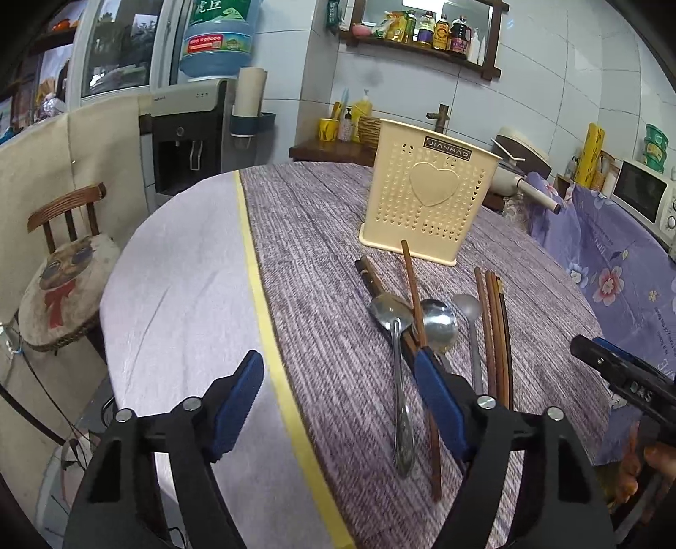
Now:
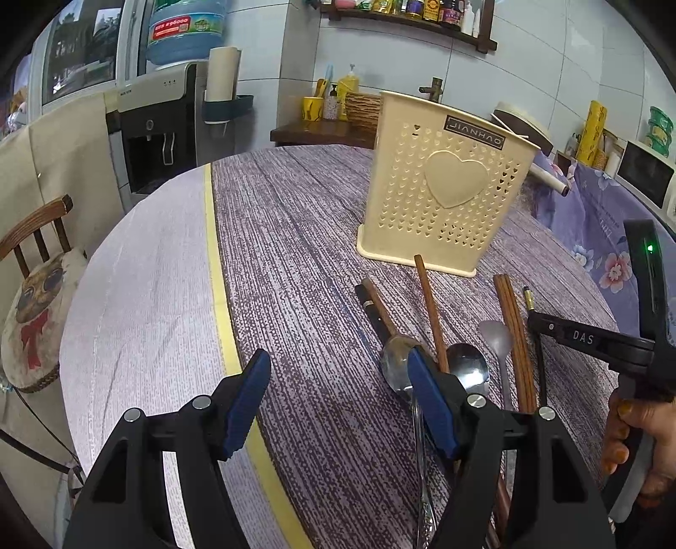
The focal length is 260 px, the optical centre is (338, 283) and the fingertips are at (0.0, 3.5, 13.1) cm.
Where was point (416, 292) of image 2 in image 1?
[403, 270]
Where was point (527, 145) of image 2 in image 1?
[489, 156]
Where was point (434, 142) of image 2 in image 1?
[416, 156]
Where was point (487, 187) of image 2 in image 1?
[459, 190]
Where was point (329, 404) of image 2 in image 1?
[330, 330]
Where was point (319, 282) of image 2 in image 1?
[328, 257]
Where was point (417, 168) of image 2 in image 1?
[404, 175]
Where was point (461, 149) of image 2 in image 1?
[437, 161]
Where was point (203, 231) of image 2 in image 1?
[236, 218]
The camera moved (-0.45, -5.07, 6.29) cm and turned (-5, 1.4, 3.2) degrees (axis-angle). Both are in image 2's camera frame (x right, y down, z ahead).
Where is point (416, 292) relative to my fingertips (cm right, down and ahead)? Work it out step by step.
Same point in image 1: (403, 270)
Lens distortion: small
Corrected for the turn = (403, 270) rotated by (5, -1.4, -3.2) degrees = (395, 244)
Disparity in y = 244 - 292 = -48 px
Pixels from centre = 244 - 283 = -39 px
Depth = (focal length * move down - pixels from centre * move ahead) / disparity = (260 * (-5.07) - (-39) * 6.29) / (-48) = (-1318.2 - (-245.31)) / (-48) = -1072.89 / (-48) = 22.4 cm
Right of the camera ~ 7.0 cm
Down from the camera ~ 0.8 cm
Offset = (right, down, depth) - fingertips = (7.0, 0.8, 22.4) - (0.0, 3.5, 13.1) = (7.0, -2.7, 9.3) cm
Would the fingertips close on that exact spot? no
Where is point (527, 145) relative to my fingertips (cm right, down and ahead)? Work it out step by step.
Same point in image 1: (489, 156)
Lens distortion: too large to triangulate
Depth ~ 14.5 cm
Right of the camera ~ 15.3 cm
Down from the camera ~ -11.2 cm
Offset = (right, down, depth) - fingertips = (15.3, -11.2, 14.5) - (0.0, 3.5, 13.1) = (15.3, -14.7, 1.4) cm
Would the fingertips close on that exact spot? no
